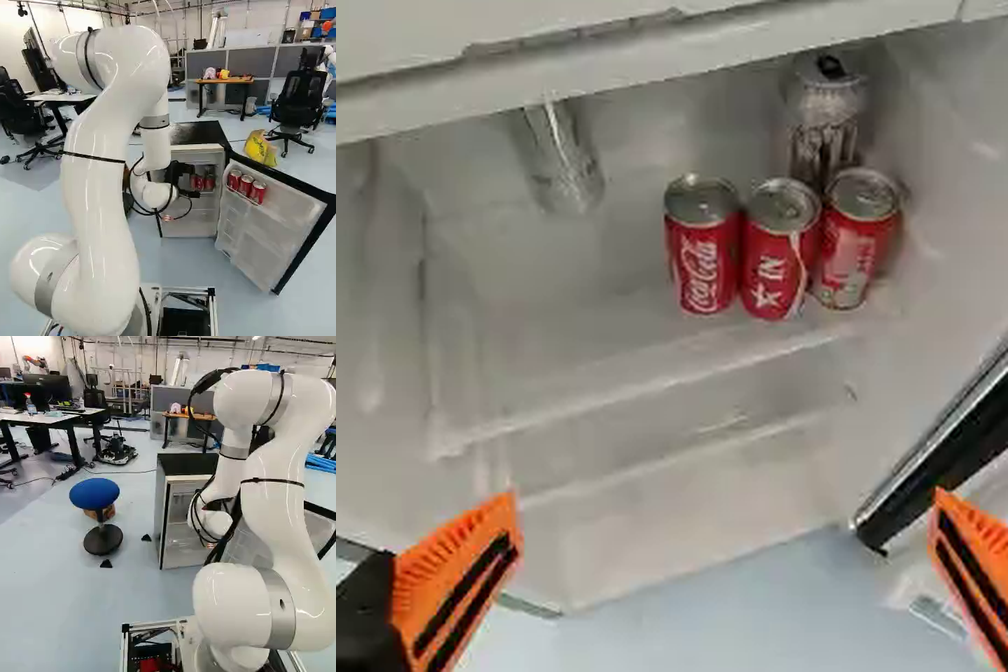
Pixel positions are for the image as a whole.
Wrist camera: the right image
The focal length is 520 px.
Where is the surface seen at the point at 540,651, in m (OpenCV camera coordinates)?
(-0.167, 0.402, 0.646)

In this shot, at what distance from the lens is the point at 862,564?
66.8 cm

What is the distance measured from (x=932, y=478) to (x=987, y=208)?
282 millimetres

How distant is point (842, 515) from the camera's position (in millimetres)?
710

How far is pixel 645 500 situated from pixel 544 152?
477 mm

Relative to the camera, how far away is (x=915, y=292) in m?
0.396

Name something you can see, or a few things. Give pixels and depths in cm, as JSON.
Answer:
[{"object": "silver can", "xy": [825, 123], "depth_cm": 37.3}]

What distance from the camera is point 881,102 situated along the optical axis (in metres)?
0.376

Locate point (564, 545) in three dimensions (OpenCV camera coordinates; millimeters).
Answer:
(-144, 285, 697)

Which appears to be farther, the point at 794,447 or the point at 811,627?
the point at 794,447

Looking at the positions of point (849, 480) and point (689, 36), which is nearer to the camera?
point (689, 36)

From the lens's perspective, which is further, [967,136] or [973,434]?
[973,434]

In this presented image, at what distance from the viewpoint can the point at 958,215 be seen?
1.078 ft

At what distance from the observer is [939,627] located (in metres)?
0.613

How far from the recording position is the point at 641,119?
19.77 inches

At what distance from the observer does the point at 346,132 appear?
22.2cm

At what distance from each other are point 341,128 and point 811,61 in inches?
11.41

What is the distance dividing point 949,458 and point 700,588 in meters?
0.391
